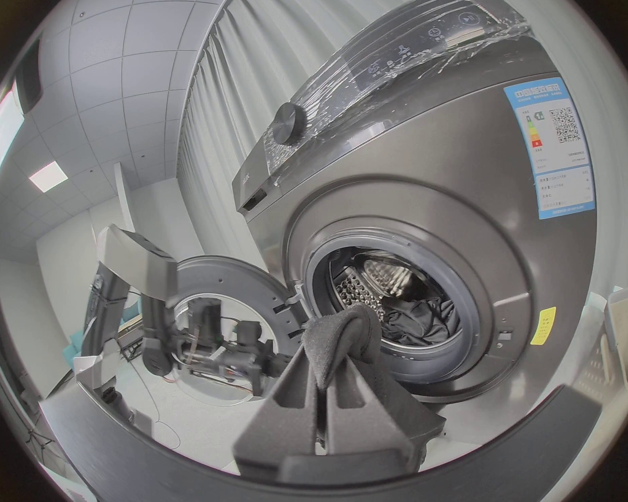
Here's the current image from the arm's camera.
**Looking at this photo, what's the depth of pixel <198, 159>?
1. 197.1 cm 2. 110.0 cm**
1

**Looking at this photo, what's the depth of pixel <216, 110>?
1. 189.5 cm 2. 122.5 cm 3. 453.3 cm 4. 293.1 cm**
2

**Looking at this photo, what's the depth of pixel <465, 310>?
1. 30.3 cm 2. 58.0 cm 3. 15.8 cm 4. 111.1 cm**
3

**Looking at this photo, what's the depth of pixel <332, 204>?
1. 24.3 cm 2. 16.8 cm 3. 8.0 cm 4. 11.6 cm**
1

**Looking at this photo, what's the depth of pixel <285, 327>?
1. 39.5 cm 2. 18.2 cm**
1

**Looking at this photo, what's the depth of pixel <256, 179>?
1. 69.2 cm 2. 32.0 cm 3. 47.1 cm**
2

